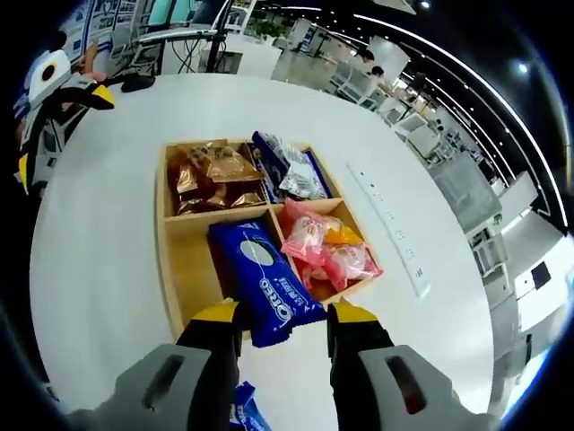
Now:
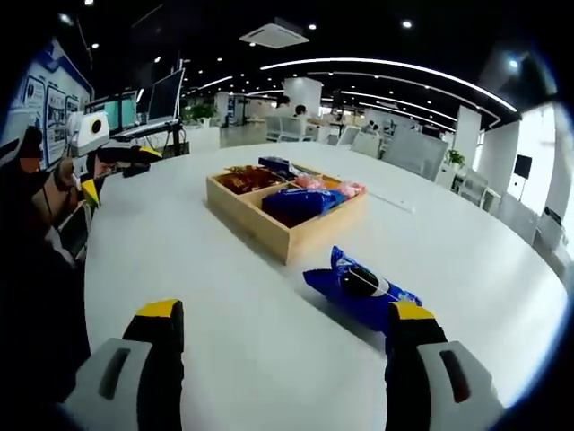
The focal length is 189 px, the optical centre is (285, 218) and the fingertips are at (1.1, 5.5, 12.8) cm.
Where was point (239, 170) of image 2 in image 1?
[197, 156]
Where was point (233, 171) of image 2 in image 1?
[191, 153]
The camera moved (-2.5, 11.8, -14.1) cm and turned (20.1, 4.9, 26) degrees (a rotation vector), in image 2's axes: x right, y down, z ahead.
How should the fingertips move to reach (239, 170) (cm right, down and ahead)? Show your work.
Match in image 1: (197, 156)
Lens distortion: large, but it mostly cancels out here
Without the rotation = (197, 156) rotated by (-20.1, -4.9, -26) degrees = (174, 270)
Shift in y = 270 - 170 = 100 px
Pixels from centre = 270 - 218 = 52 px
Depth = (focal length * move down - pixels from centre * move ahead) / shift = (189 * 11.8 - 52 * (-14.1)) / 100 = (2230.2 - (-733.2)) / 100 = 2963.4 / 100 = 29.6 cm
Right of the camera ~ -7.4 cm
Down from the camera ~ -8.0 cm
Offset = (right, down, depth) - fingertips = (-7.4, -8.0, 29.6) - (1.1, 5.5, 12.8) = (-8.5, -13.5, 16.8) cm
Between the fingers? no
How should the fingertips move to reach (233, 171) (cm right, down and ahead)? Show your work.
Match in image 1: (191, 153)
Lens distortion: large, but it mostly cancels out here
Without the rotation = (191, 153) rotated by (-20.1, -4.9, -26) degrees = (167, 270)
Shift in y = 270 - 171 = 99 px
Pixels from centre = 270 - 218 = 52 px
Depth = (focal length * move down - pixels from centre * move ahead) / shift = (189 * 11.8 - 52 * (-14.1)) / 99 = (2230.2 - (-733.2)) / 99 = 2963.4 / 99 = 29.9 cm
Right of the camera ~ -8.6 cm
Down from the camera ~ -8.0 cm
Offset = (right, down, depth) - fingertips = (-8.6, -8.0, 29.9) - (1.1, 5.5, 12.8) = (-9.7, -13.5, 17.1) cm
Between the fingers? no
